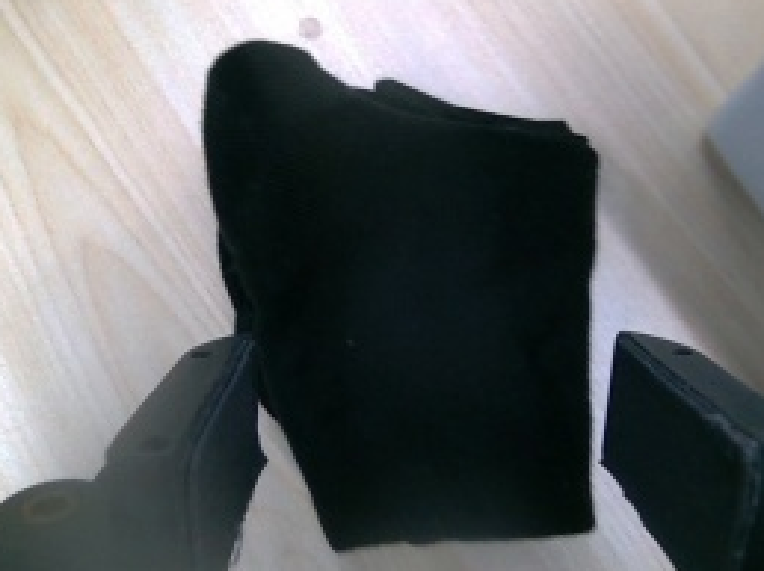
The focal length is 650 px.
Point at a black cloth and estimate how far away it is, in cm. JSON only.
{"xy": [404, 202], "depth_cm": 16.0}
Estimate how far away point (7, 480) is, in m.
0.16
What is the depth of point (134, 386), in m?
0.16
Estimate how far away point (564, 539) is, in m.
0.15
